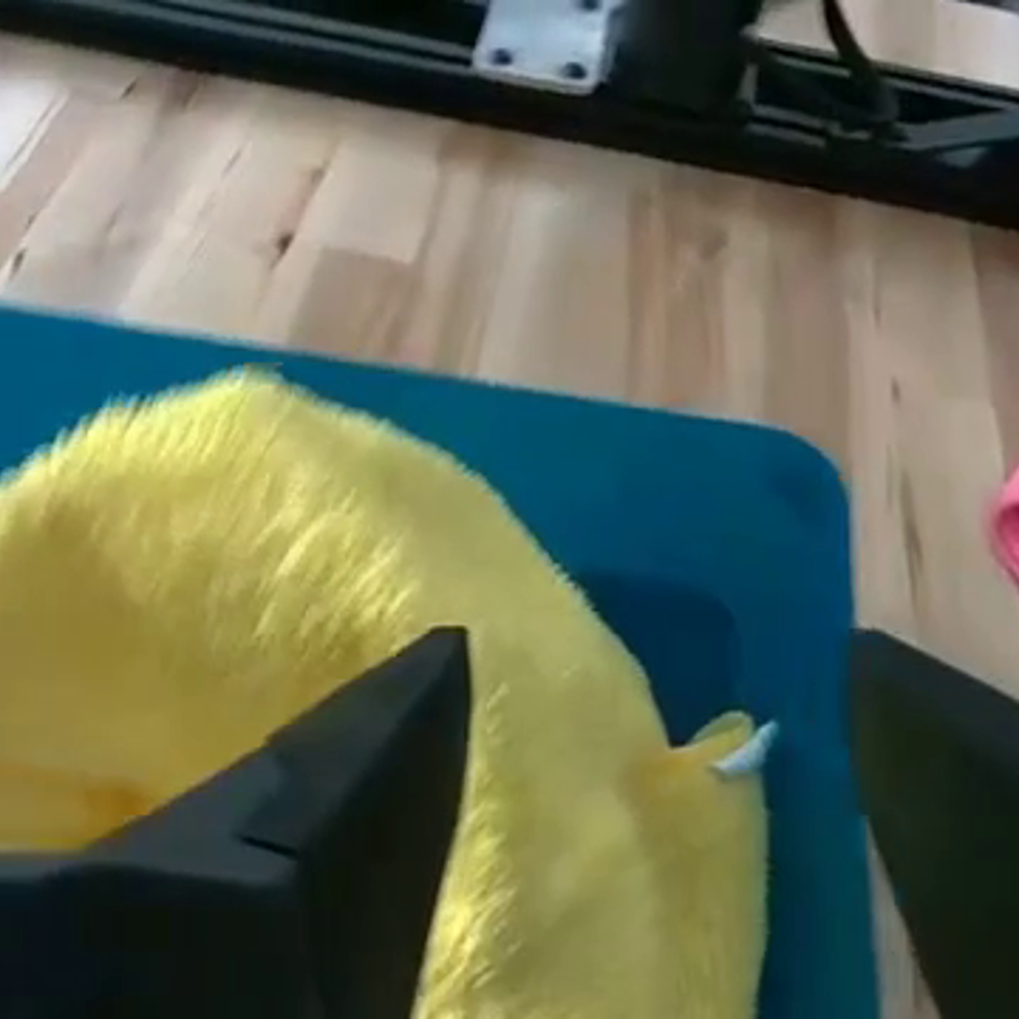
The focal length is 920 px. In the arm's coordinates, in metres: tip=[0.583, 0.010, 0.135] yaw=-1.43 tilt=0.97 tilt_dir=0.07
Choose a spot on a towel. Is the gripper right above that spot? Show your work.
Towel: at (326, 598)
Where the gripper would land: (602, 837)
Offset right in the picture ~ -0.048 m
Offset up in the picture ~ 0.025 m
Picture right, in the arm's axes = (cos(yaw), sin(yaw)) = (cos(-1.43), sin(-1.43)) = (0.140, -0.990)
Picture up, in the arm's axes = (-sin(yaw), cos(yaw)) = (0.990, 0.140)
Move = offset right * picture right + offset up * picture up = -0.048 * (0.140, -0.990) + 0.025 * (0.990, 0.140) = (0.018, 0.051) m
New position = tip + move = (0.583, 0.010) + (0.018, 0.051) = (0.601, 0.061) m
Distance to move = sqrt(0.018**2 + 0.051**2) = 0.054 m
Lined up (within 0.02 m)? 0.054 >= 0.02, so no
